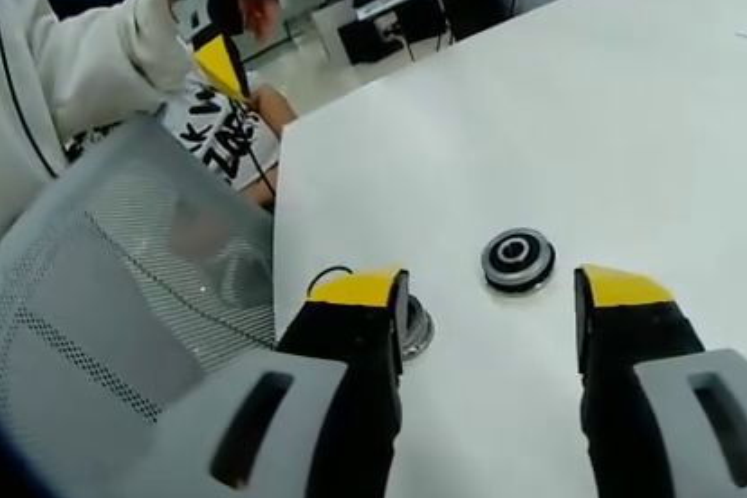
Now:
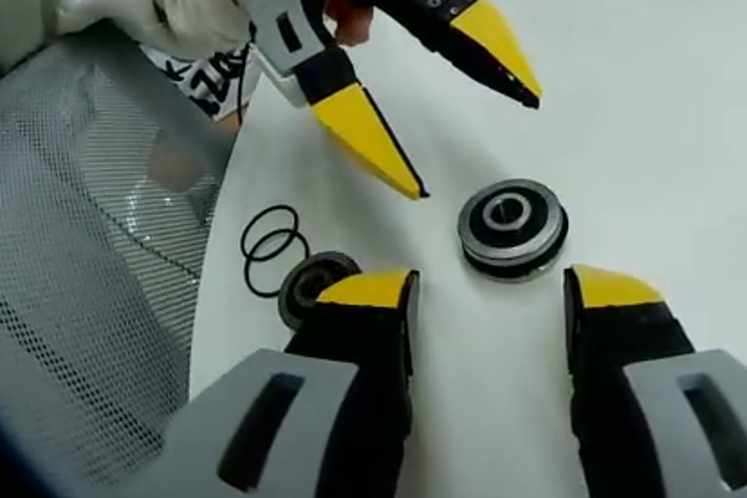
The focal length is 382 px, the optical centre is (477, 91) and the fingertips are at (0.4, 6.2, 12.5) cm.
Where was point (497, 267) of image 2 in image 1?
[509, 287]
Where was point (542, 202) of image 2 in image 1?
[536, 243]
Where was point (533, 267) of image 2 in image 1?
[533, 284]
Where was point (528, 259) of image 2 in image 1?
[529, 278]
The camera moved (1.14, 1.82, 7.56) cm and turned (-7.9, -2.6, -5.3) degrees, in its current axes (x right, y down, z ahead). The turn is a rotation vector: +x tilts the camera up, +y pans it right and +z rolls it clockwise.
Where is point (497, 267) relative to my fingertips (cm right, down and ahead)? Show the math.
Match in image 1: (509, 287)
Lens distortion: too large to triangulate
Depth ≈ 13.1 cm
Right of the camera ≈ 0.7 cm
Down from the camera ≈ 6.6 cm
From the fingertips = (right, down, depth) - fingertips = (0.7, 6.6, 13.1) - (0.4, 6.2, 12.5) = (0.3, 0.4, 0.6) cm
Between the fingers? maybe
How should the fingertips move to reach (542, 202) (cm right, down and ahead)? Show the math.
Match in image 1: (536, 243)
Lens distortion: too large to triangulate
Depth ≈ 14.5 cm
Right of the camera ≈ 2.6 cm
Down from the camera ≈ 4.4 cm
From the fingertips = (right, down, depth) - fingertips = (2.6, 4.4, 14.5) - (0.4, 6.2, 12.5) = (2.2, -1.8, 2.0) cm
Between the fingers? no
